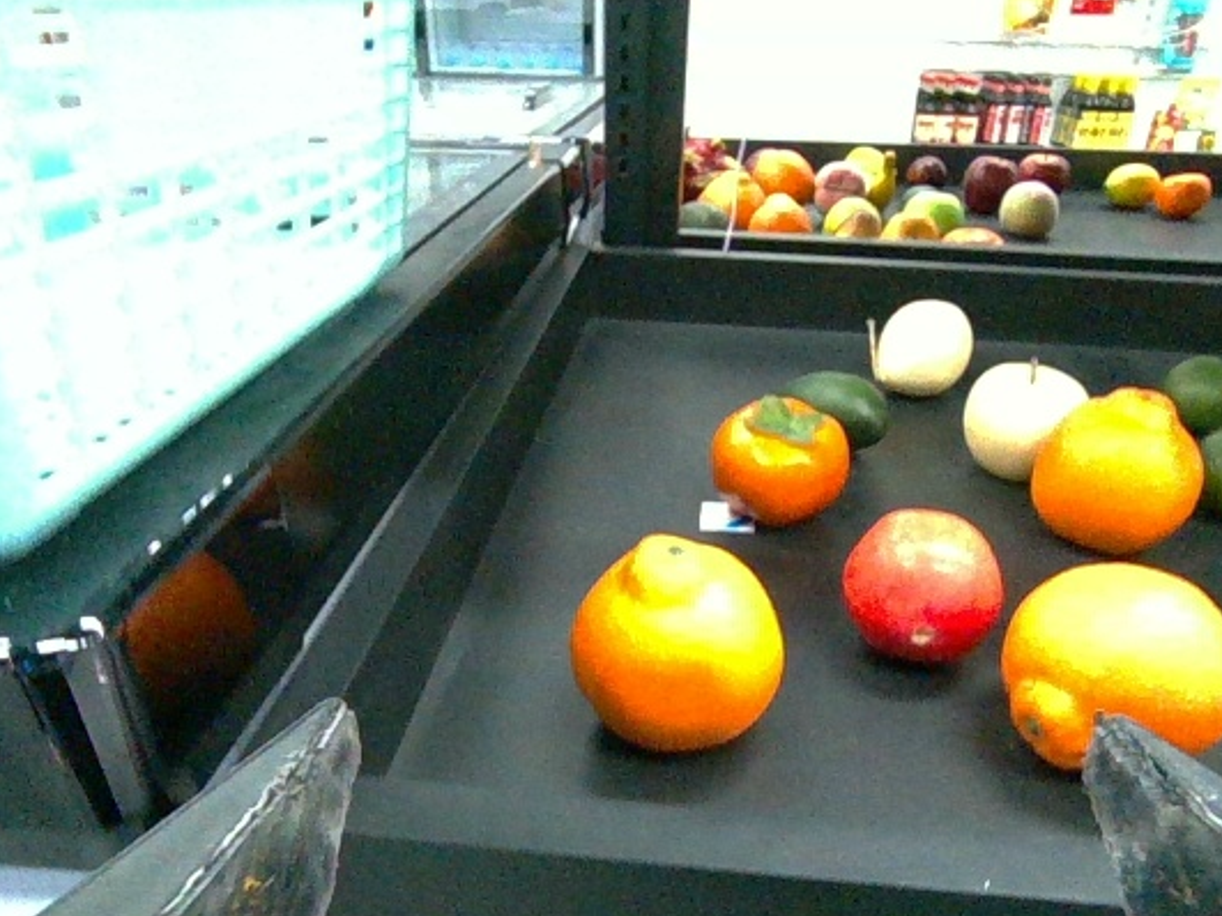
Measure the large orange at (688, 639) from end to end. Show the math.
Actual span ≈ 9.4 cm
Endpoints: (603, 725), (753, 575)
Span in the image = √((753 - 603)² + (725 - 575)²) = 212 px
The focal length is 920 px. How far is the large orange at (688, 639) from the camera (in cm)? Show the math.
Depth = focal length · actual span / span in the image = 920 · 9.4 / 212 = 40.8 cm
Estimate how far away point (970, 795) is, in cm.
39.5
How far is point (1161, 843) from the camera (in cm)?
8.7
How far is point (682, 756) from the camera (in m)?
0.41
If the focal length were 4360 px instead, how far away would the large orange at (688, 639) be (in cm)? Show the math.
Depth = focal length · actual span / span in the image = 4360 · 9.4 / 212 = 193.3 cm
